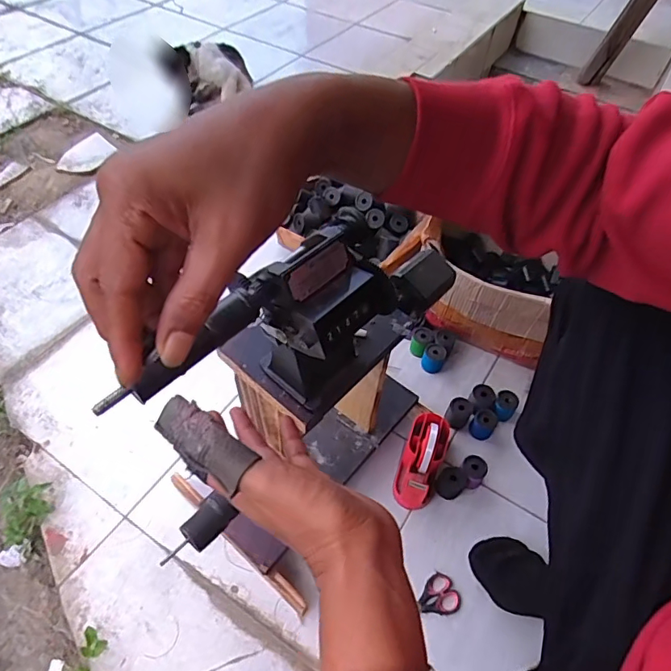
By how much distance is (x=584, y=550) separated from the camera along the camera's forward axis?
446 millimetres

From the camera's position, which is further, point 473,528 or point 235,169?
point 473,528

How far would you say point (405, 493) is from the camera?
32.45 inches

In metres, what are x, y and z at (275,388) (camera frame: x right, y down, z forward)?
(-0.067, 0.059, 0.541)

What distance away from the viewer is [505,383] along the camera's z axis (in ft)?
3.389

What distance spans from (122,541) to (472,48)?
2028 millimetres

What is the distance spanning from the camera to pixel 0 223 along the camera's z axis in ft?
4.326

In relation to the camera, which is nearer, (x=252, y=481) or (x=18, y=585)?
(x=252, y=481)

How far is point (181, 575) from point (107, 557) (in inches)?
4.92

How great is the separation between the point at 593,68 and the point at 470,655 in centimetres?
239.4

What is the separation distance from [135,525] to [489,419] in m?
0.651

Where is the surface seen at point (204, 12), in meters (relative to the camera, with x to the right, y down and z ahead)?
(-0.629, -1.550, 2.325)

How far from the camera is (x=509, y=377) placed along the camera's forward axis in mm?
1034

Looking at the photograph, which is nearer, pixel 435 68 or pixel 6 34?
pixel 435 68

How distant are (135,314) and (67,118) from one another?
5.577ft

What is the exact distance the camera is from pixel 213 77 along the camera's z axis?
5.195 feet

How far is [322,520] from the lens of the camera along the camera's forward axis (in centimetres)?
28.6

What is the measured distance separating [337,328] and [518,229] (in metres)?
0.168

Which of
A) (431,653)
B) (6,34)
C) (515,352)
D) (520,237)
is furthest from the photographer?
(6,34)

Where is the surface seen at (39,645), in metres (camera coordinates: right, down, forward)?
(-0.456, 0.477, 0.746)

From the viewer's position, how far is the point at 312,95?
0.230 meters

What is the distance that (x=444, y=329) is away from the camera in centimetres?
104.8

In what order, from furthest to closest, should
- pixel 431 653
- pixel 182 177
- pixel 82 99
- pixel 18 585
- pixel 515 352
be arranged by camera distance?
pixel 82 99 → pixel 515 352 → pixel 18 585 → pixel 431 653 → pixel 182 177
